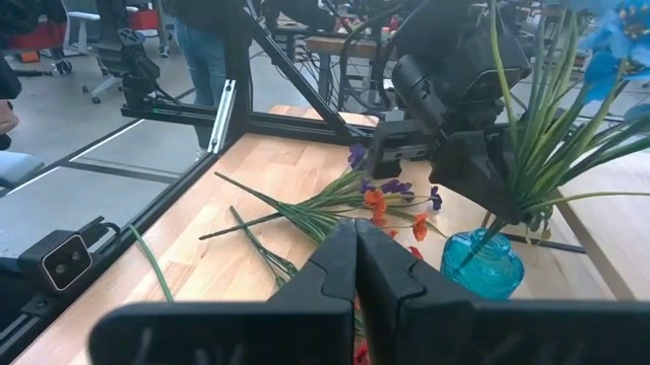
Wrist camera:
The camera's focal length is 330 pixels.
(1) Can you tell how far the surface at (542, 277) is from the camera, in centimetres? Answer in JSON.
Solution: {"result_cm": 38.4}
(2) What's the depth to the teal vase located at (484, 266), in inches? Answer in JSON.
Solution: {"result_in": 11.4}
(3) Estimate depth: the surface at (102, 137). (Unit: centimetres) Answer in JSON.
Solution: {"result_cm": 231.0}
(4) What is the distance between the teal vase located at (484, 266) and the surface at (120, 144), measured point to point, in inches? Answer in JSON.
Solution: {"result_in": 98.9}
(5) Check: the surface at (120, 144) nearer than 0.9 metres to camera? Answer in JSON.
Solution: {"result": false}
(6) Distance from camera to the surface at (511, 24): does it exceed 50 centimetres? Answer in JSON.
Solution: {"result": false}
